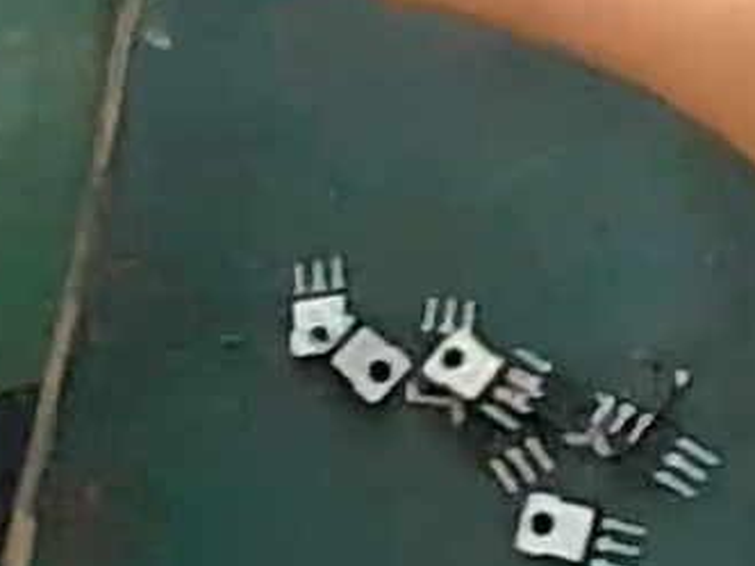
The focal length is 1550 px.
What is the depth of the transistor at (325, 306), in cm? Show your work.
Edges: (319, 258), (319, 357)
Real span ≈ 2.8 cm
Span in pixels = 357 - 258 = 99 px
Depth = focal length · real span / span in pixels = 1550 · 2.8 / 99 = 43.8 cm
